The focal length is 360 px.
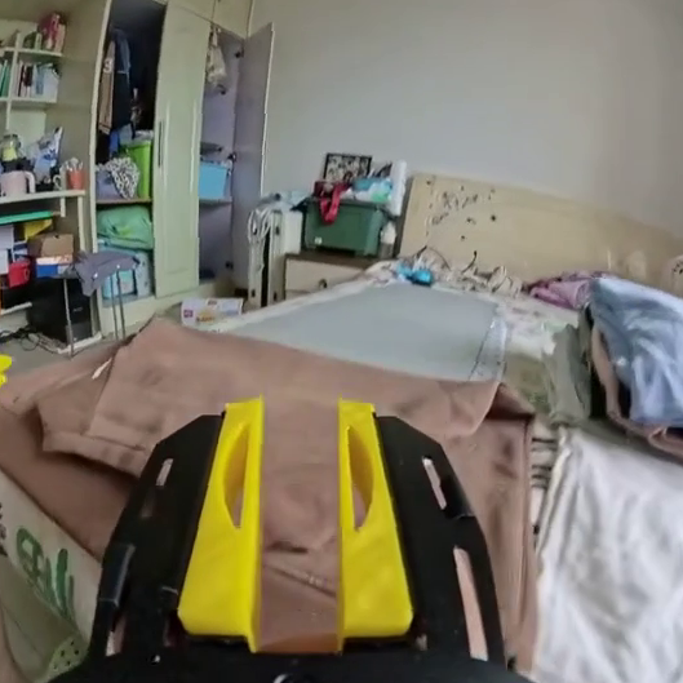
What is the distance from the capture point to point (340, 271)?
243.4cm

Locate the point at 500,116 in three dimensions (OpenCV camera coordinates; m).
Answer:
(1.196, -1.695, 2.352)

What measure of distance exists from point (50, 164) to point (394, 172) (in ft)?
8.199

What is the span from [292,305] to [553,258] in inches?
83.76

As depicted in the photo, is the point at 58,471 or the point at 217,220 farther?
the point at 217,220

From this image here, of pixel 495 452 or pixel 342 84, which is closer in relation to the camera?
pixel 495 452

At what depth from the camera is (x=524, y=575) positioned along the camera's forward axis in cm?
24.5

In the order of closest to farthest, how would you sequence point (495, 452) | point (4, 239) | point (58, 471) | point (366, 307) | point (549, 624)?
1. point (549, 624)
2. point (58, 471)
3. point (495, 452)
4. point (366, 307)
5. point (4, 239)

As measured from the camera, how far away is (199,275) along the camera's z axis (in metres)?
3.148

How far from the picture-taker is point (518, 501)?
13.65 inches

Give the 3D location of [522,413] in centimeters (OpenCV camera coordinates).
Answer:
(28.3, 10.2, 52.2)

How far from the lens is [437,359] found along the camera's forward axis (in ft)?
2.679

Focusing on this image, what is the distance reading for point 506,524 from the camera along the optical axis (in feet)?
1.015

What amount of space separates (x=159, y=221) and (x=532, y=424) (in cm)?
291.9

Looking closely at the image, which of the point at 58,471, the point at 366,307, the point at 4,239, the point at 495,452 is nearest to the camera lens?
the point at 58,471

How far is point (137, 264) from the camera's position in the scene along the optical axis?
1.989 meters

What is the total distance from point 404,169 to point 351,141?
523 mm

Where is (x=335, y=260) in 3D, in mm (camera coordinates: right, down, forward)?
(-39, -573, 2551)

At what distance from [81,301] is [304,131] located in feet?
7.341

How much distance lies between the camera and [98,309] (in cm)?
219.0

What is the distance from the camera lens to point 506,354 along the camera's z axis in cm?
95.7

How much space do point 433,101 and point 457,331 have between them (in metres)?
2.320

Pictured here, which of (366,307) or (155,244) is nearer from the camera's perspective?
(366,307)
